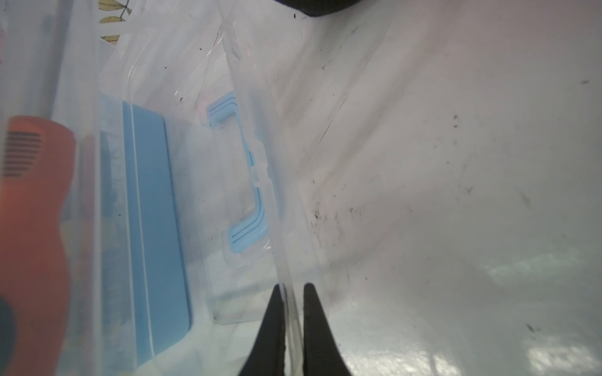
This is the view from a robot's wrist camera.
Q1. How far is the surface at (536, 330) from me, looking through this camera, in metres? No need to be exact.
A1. 0.09 metres

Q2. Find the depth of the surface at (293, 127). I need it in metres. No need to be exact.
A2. 0.16 metres

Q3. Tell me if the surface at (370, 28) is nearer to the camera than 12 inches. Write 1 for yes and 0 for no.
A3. 1

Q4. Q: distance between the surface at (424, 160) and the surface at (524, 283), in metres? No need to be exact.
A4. 0.06 metres

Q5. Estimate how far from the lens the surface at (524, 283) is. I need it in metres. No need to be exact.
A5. 0.09 metres

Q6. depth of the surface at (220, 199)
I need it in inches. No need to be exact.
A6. 8 inches

